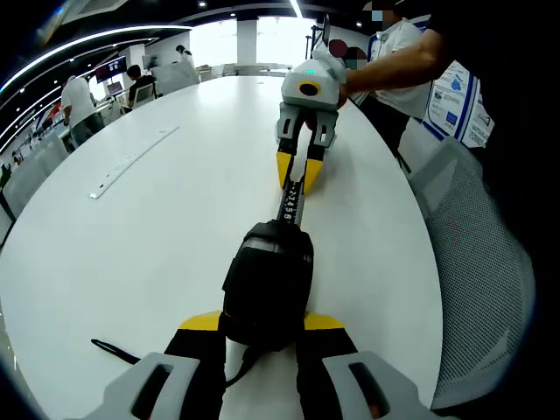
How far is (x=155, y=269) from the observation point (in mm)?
167

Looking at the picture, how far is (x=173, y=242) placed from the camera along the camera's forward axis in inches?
7.52

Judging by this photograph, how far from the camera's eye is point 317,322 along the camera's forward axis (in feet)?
0.295

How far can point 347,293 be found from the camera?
16.4 centimetres

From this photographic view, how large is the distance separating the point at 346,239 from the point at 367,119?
2.117ft

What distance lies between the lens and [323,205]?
0.240 m

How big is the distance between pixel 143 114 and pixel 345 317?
965 millimetres

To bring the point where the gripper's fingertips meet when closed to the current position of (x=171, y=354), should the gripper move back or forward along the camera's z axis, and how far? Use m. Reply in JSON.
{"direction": "back", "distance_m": 0.057}

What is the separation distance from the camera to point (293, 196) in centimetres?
24.0

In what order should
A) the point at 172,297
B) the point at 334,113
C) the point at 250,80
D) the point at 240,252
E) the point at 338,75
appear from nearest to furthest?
the point at 240,252 < the point at 172,297 < the point at 338,75 < the point at 334,113 < the point at 250,80

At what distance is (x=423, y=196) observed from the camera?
0.295 metres

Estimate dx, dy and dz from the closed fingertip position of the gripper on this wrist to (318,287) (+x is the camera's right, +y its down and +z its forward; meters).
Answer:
(0.045, 0.005, 0.053)

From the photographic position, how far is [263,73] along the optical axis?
109.65 inches

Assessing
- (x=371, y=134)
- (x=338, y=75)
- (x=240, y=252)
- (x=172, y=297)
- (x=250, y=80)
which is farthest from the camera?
(x=250, y=80)

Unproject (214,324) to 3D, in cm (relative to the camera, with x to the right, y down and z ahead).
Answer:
(-3.0, 5.6, 8.8)

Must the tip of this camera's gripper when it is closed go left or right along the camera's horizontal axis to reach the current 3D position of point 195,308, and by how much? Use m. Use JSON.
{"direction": "left", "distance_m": 0.071}

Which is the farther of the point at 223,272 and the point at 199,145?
the point at 199,145

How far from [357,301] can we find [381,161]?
329 mm

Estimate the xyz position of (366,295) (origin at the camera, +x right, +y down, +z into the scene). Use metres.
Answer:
(0.100, 0.076, 0.162)

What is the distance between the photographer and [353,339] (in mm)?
133

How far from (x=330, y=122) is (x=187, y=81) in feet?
5.902

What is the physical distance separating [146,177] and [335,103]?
0.323m

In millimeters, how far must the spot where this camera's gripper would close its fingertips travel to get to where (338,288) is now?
84

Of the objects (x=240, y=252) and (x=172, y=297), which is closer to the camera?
(x=240, y=252)

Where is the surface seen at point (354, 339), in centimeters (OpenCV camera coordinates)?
(7.9, 10.9, 13.3)

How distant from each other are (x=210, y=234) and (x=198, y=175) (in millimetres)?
122
